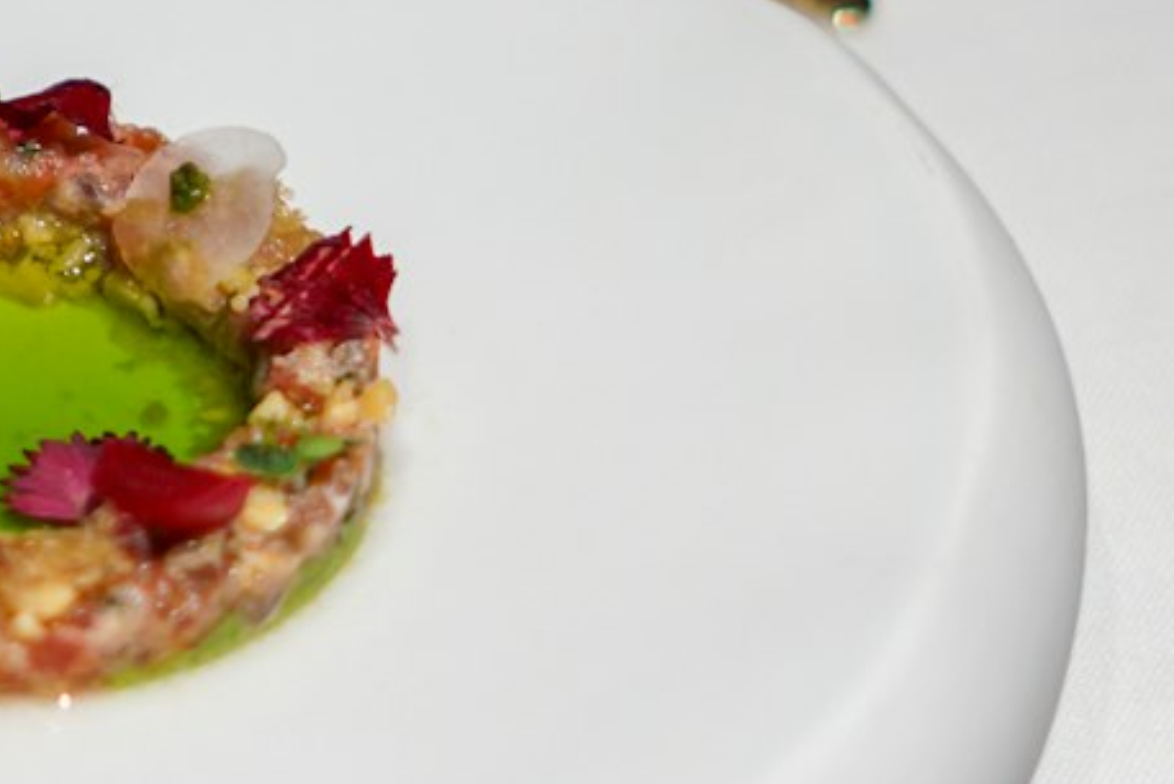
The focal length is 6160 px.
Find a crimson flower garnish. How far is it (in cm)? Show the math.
Location: (124, 487)
Edge pixels: (11, 476), (242, 499)
Apparent size = sqrt((242 - 11)^2 + (499 - 476)^2) = 232 px
Physical size ≈ 2.4 cm
Distance = focal length * physical size / apparent size = 6160 * 2.4 / 232 = 63.7 cm
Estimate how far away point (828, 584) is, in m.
0.64
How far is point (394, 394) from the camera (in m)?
0.66
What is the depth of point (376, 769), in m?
0.63
